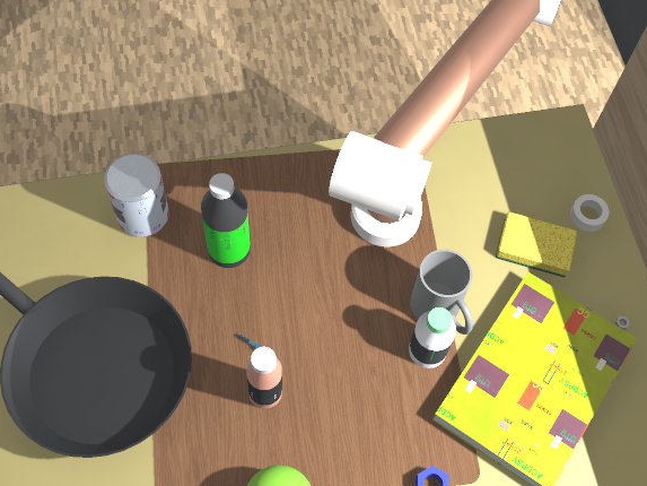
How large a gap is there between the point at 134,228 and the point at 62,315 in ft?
0.498

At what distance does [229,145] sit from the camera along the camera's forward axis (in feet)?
7.010

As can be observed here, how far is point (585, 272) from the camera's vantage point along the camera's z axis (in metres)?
1.329

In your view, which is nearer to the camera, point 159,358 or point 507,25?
point 507,25

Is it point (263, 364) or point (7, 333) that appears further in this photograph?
point (7, 333)

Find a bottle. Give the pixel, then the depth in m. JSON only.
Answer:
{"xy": [264, 378], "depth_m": 1.130}

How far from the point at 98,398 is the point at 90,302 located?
13.2 centimetres

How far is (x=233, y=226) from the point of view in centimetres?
120.5

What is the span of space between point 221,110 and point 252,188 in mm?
852

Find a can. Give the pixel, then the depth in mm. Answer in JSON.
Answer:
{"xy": [137, 194], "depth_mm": 1232}

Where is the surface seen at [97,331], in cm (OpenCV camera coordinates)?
(-30.1, 11.8, 125.8)

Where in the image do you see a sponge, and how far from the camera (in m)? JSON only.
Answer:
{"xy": [536, 244], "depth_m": 1.316}

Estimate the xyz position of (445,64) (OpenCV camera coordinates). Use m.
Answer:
(0.144, -0.210, 1.101)

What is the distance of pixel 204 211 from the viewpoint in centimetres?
119.7

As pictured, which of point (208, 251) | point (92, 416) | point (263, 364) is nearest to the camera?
point (263, 364)

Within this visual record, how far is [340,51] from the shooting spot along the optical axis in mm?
2268

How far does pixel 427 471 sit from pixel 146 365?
15.26 inches

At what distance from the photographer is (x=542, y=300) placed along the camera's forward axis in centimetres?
127.7

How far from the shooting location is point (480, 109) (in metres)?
2.208

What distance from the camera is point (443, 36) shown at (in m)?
2.300
